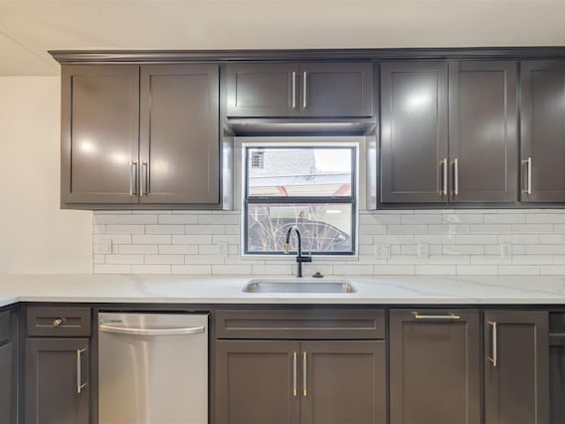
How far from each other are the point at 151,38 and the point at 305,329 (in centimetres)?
192

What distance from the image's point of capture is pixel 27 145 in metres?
2.54

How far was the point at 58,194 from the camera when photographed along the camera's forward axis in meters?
2.56

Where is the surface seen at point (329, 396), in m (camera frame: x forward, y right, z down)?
(1.80, 0.25, 0.99)

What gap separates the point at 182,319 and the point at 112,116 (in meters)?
1.37

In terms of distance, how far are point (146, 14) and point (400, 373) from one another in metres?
2.35

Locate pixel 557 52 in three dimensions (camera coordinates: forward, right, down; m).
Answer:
(2.09, 1.73, -1.01)

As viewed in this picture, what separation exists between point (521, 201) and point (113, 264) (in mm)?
2847

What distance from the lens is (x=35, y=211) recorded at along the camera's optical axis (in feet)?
8.38

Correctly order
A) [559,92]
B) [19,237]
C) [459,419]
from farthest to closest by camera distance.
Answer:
[19,237] > [559,92] > [459,419]

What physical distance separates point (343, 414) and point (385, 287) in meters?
0.74

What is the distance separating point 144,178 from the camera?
2.17 metres

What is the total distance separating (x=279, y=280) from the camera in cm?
238

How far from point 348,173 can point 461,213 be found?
2.85 ft

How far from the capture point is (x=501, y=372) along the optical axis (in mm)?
1775

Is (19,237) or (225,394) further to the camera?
(19,237)

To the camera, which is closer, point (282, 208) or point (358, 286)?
point (358, 286)

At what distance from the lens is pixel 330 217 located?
260 centimetres

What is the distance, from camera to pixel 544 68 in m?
2.10

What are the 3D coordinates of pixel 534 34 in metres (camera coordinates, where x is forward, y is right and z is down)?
(1.95, 1.49, -1.05)

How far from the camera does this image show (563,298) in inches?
69.6

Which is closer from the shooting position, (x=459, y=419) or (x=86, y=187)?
(x=459, y=419)

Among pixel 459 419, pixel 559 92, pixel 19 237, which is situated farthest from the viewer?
pixel 19 237
